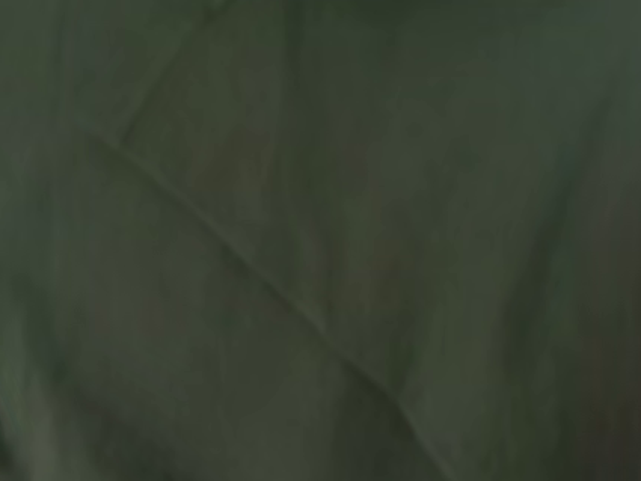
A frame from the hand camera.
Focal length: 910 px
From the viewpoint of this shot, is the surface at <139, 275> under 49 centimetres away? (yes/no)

yes

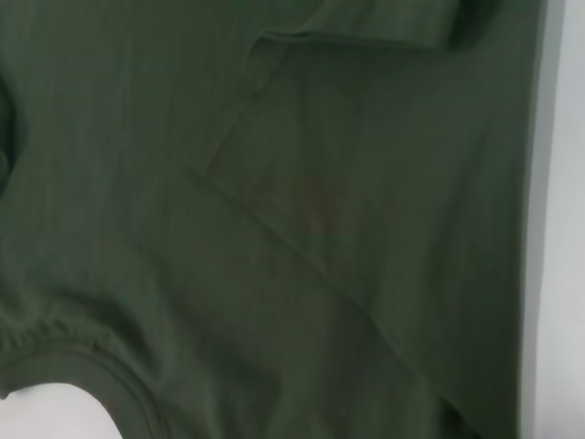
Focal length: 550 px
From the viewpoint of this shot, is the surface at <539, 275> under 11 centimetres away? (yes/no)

no

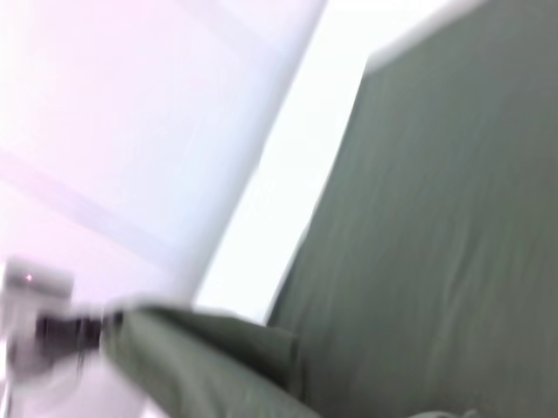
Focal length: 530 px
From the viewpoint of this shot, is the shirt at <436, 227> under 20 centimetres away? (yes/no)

no

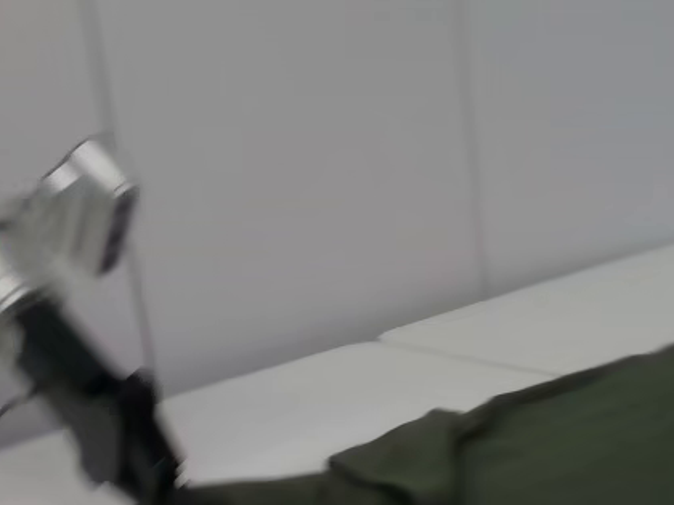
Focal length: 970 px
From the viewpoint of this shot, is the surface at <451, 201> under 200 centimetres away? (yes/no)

yes

